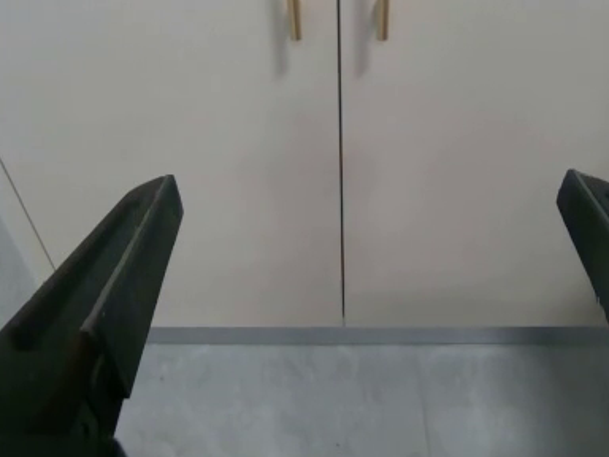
<question>Which object has the greater depth, the point at (x=10, y=199) or the point at (x=593, y=330)?</question>
<answer>the point at (x=593, y=330)</answer>
<question>Which object has the greater depth, the point at (x=222, y=424) or the point at (x=240, y=246)?</question>
<answer>the point at (x=222, y=424)</answer>
<question>Tell me how far into the scene the point at (x=524, y=264) sits, measured from the camera.</question>
<answer>64.9 cm</answer>
<question>camera to the point at (x=294, y=238) distance pls</question>
<answer>64.3 cm</answer>
<question>Depth estimate for the point at (x=246, y=197), please.</question>
<answer>60.5 cm</answer>
